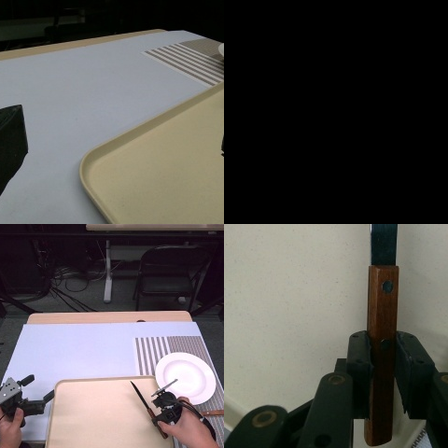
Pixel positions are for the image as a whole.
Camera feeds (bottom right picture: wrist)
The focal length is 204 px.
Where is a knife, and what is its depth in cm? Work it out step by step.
Location: (381, 364)
Endpoints: (366, 334), (395, 335)
Span in the image = √((395 - 366)² + (335 - 334)²) = 29 px
Physical span ≈ 1.3 cm
Distance from the camera = focal length · physical span / span in the image = 204 · 1.3 / 29 = 9.1 cm
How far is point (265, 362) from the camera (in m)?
0.139
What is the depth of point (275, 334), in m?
0.135
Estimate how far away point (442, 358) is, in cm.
11.6
